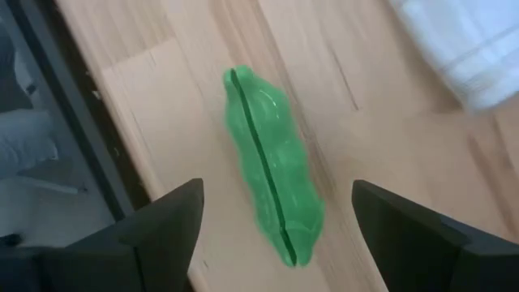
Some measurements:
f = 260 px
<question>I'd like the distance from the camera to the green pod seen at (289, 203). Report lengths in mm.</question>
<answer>111mm</answer>
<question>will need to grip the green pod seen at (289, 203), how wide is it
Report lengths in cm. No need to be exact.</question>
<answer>3cm</answer>
